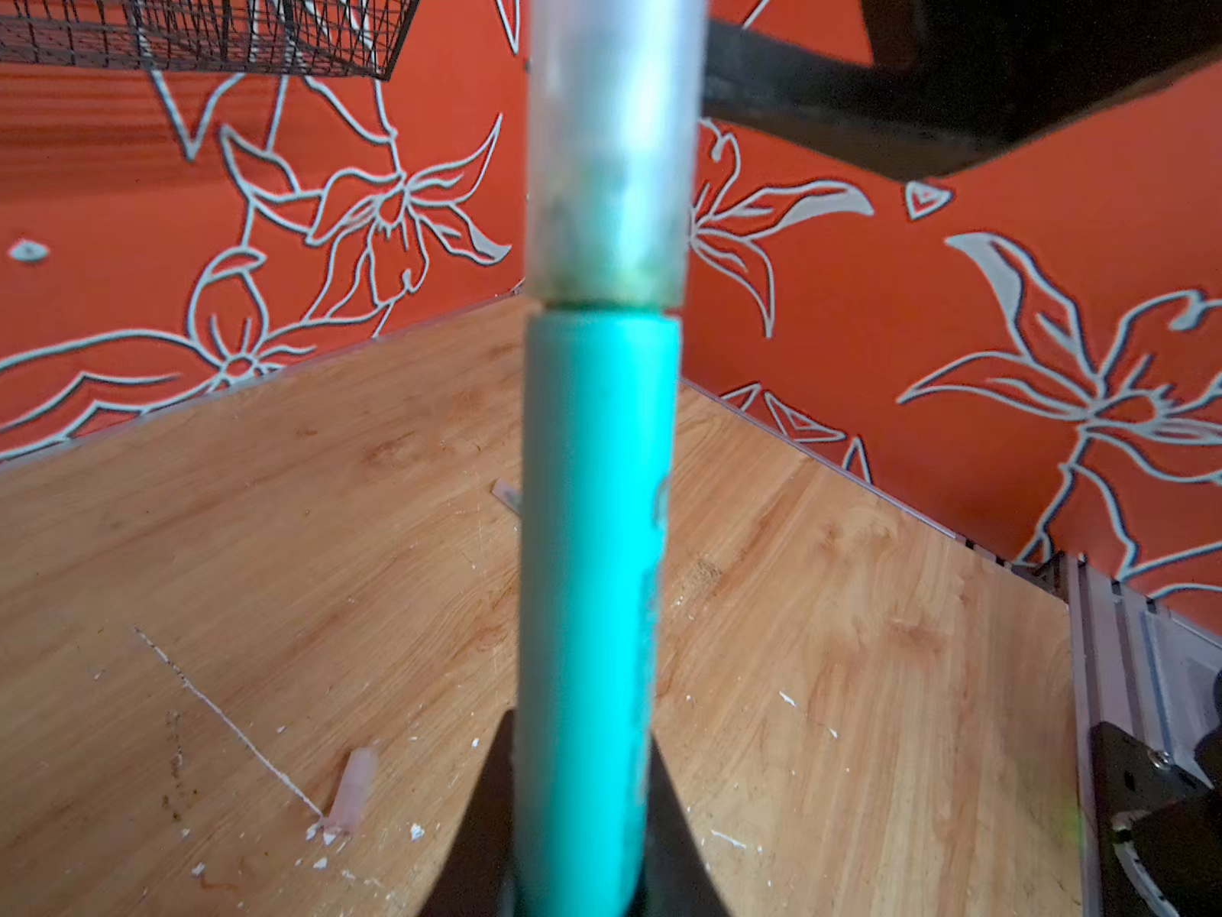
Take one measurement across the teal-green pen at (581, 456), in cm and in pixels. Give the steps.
Actual span ≈ 1.3 cm
Endpoints: (524, 455), (670, 460)
Span in the image = √((670 − 524)² + (460 − 455)²) = 146 px
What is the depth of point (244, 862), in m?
0.251
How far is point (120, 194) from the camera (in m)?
0.393
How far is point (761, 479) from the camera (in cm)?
54.5
